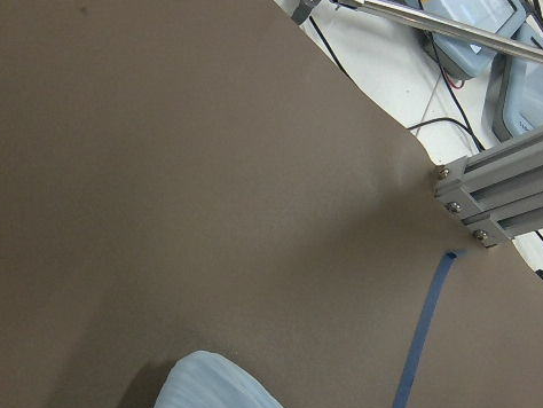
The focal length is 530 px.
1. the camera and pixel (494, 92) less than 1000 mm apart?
yes
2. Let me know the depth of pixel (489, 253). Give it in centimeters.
41.5 cm
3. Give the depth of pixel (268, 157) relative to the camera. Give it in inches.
12.6 in
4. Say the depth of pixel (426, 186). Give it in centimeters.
39.7 cm
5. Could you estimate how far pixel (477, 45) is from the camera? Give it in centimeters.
65.2 cm
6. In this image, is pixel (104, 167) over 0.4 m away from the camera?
no
